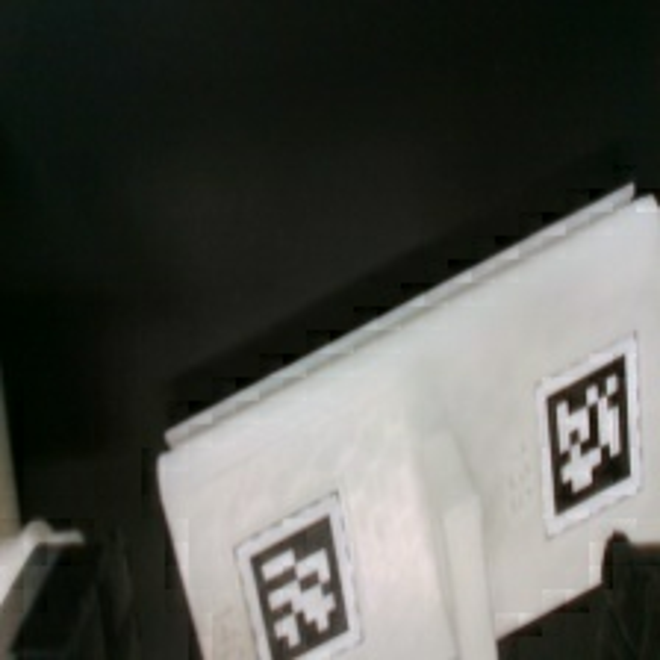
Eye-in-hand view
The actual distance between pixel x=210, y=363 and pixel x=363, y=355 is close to 0.04m.
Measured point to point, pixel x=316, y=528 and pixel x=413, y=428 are 0.03m apart.
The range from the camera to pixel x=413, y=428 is 0.11m.
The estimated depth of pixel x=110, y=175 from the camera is 0.10m.
